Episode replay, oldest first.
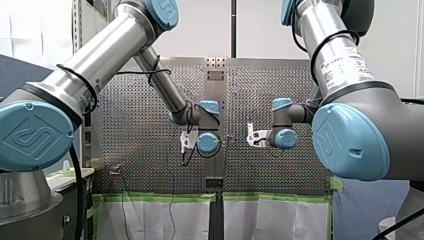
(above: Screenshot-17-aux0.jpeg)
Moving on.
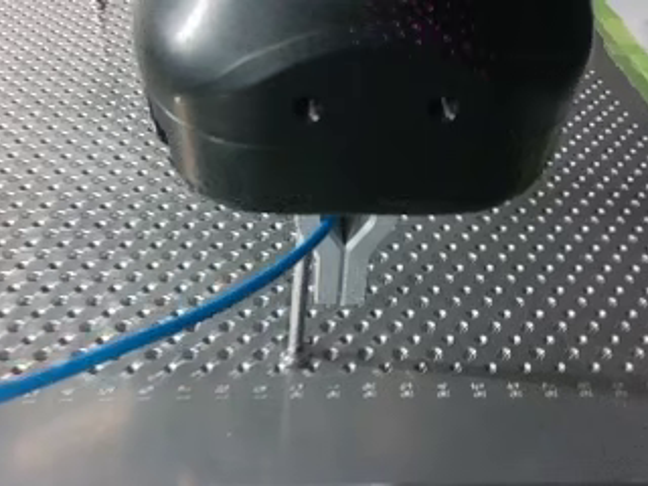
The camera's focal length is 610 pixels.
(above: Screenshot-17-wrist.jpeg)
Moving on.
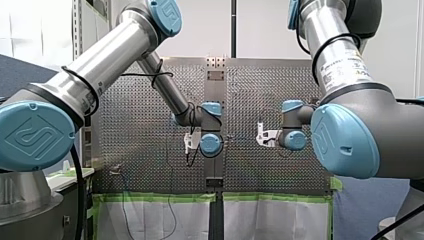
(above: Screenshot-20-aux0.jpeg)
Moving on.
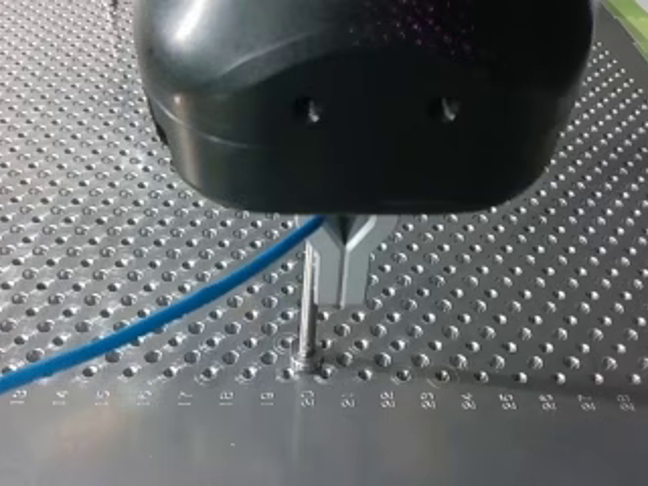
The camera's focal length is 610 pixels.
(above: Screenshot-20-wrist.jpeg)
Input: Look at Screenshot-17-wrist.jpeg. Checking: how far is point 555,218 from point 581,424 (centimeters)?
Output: The distance of point 555,218 from point 581,424 is about 17.5 cm.
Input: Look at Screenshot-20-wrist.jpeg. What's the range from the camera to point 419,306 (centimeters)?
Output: The distance from the camera to point 419,306 is 35.5 cm.
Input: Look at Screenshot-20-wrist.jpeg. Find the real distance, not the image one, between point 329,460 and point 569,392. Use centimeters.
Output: Point 329,460 and point 569,392 sit about 13.0 cm from each other.
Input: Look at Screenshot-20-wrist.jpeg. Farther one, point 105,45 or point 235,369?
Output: Measured from the camera, the farther of point 105,45 and point 235,369 is point 105,45.
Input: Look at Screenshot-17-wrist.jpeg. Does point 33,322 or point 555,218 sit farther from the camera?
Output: For point 33,322 versus point 555,218, the deeper object is point 555,218.
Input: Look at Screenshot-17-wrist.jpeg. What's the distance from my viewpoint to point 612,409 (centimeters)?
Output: The range from the camera to point 612,409 is 33.8 cm.
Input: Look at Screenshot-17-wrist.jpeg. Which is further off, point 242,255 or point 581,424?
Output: Between point 242,255 and point 581,424, the object deeper in the scene is point 242,255.
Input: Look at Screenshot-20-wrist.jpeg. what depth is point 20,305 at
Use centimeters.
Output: Point 20,305 appears at a camera distance of 33.4 cm.
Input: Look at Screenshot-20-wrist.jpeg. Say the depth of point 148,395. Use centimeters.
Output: The range from the camera to point 148,395 is 29.6 cm.
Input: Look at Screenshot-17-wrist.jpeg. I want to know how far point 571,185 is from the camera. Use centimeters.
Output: Point 571,185 appears at a camera distance of 49.1 cm.
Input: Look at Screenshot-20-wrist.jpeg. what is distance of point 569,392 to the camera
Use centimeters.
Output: The distance from the camera to point 569,392 comes out to 31.7 cm.
